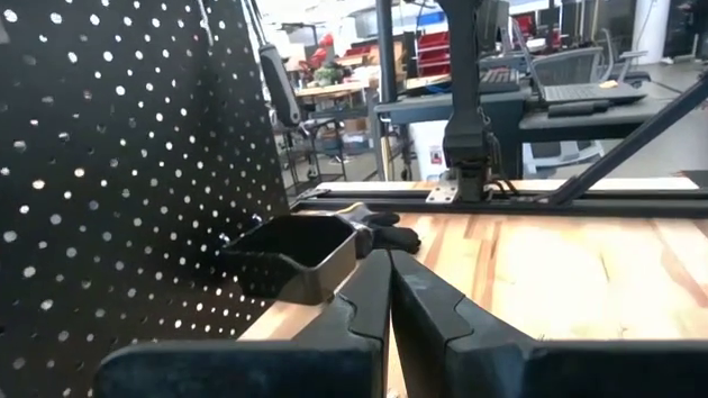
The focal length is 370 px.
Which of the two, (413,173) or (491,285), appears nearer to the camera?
(491,285)

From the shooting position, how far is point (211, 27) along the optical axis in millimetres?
361

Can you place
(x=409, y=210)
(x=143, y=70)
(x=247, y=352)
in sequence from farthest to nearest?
(x=409, y=210)
(x=143, y=70)
(x=247, y=352)

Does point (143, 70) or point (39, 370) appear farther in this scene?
point (143, 70)

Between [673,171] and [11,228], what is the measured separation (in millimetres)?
3571

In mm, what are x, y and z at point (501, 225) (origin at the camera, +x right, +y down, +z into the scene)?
(242, 43, 594)

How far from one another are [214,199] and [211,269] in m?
0.071

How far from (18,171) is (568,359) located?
0.305 meters

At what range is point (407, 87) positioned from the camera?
1284mm

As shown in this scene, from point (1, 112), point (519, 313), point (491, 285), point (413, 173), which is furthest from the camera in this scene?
point (413, 173)

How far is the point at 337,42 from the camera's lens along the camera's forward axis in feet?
11.966

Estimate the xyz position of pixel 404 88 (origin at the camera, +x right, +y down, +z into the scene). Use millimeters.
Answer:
(177, -390, 1284)

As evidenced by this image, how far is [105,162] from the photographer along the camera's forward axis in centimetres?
27.6

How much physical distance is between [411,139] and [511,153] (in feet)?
7.490

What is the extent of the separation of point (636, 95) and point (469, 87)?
28.54 inches

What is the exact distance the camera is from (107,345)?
276mm

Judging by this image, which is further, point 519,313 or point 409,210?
point 409,210

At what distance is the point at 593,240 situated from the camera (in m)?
0.511

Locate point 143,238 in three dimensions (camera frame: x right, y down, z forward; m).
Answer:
(-0.175, 0.033, 0.302)

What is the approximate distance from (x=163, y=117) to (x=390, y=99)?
964 millimetres

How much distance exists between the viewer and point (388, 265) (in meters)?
0.092

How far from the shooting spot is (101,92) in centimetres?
27.2

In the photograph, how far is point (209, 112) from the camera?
0.362m
